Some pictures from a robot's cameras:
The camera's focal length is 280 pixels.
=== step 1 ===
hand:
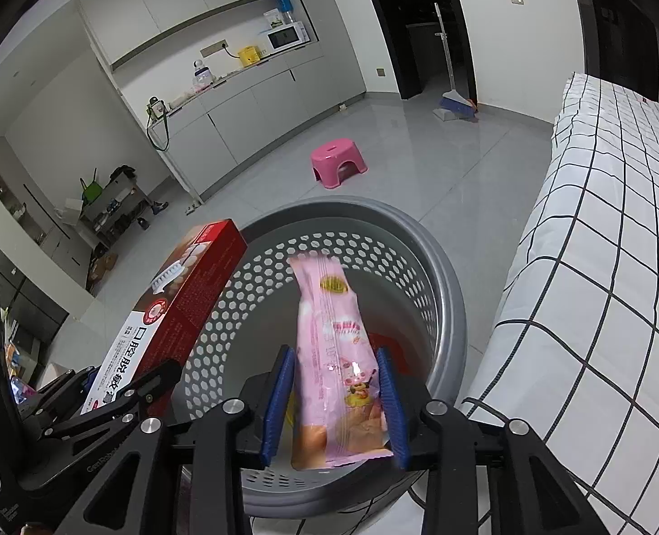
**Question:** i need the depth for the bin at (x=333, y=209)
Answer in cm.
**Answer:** It's roughly 25.4 cm from the lens.

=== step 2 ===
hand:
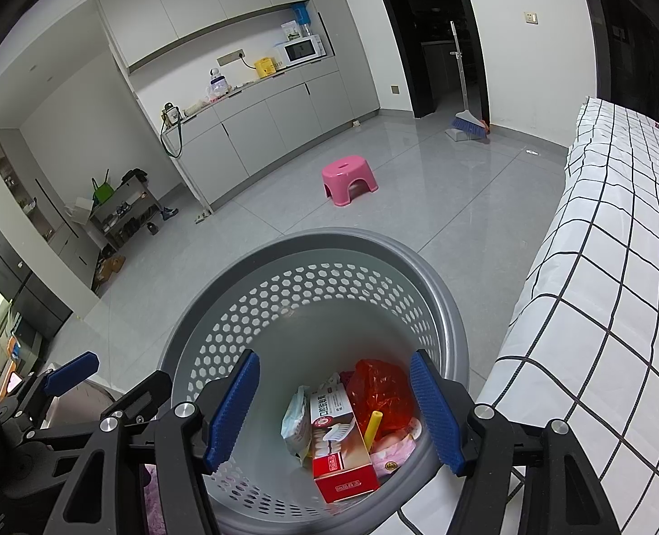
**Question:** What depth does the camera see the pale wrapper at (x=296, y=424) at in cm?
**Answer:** Around 31.1 cm.

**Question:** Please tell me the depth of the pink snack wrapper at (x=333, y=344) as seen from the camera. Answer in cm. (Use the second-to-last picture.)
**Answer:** Its depth is about 11.3 cm.

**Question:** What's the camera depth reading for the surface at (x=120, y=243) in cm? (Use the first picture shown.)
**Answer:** The surface at (x=120, y=243) sits about 253.7 cm away.

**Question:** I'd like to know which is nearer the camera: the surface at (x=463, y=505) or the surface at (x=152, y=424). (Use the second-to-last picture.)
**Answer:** The surface at (x=463, y=505) is in front.

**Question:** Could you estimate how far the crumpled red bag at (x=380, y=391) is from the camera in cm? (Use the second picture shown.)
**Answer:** It's 30.5 cm away.

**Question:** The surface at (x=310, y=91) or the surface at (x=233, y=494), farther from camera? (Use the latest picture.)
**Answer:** That would be the surface at (x=310, y=91).

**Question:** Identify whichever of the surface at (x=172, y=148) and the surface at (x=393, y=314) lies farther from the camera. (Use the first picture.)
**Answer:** That would be the surface at (x=172, y=148).

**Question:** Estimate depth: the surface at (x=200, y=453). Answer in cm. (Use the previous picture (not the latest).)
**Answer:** It's about 5.1 cm away.

